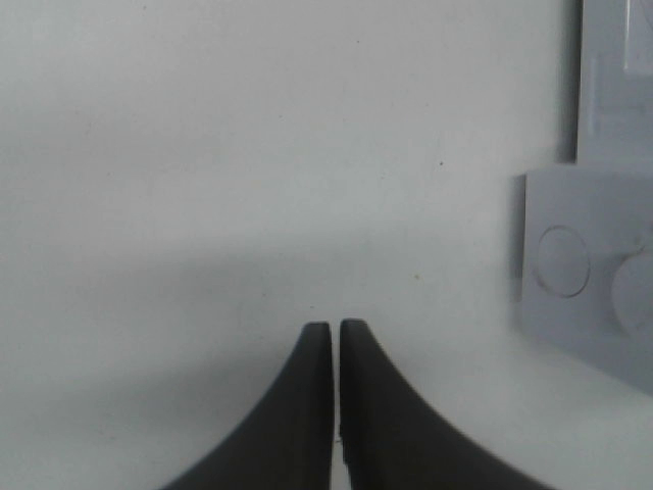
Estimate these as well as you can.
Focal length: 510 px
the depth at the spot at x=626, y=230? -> 8.7 in.
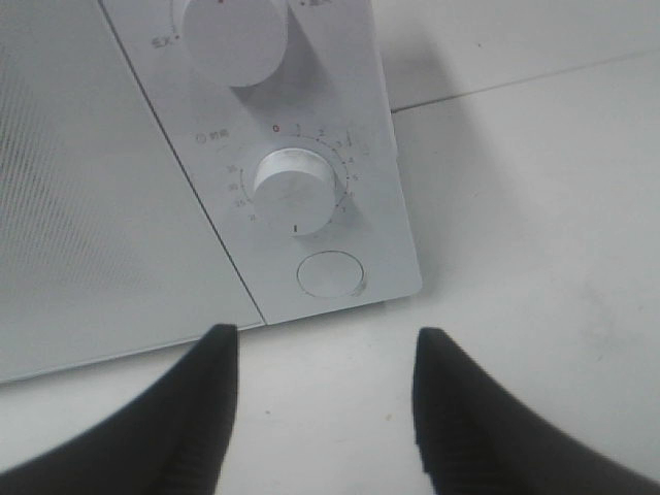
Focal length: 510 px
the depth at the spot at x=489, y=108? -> 17.5 in.
